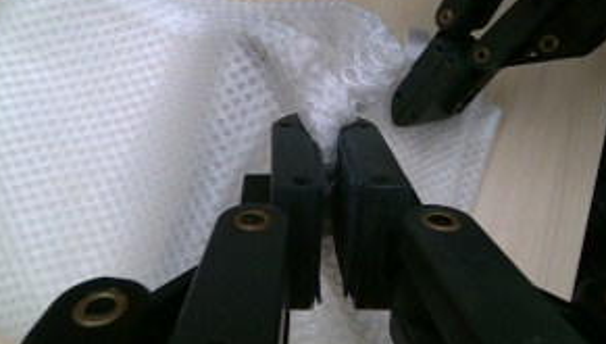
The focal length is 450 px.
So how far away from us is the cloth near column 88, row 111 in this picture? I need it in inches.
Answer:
Approximately 7 in.
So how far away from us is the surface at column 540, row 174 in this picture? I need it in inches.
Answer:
Approximately 8 in.
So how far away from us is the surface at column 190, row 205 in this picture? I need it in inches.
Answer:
Approximately 6 in.
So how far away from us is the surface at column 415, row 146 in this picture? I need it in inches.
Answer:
Approximately 8 in.
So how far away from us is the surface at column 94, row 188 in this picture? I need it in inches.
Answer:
Approximately 7 in.
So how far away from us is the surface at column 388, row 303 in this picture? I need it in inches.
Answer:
Approximately 3 in.
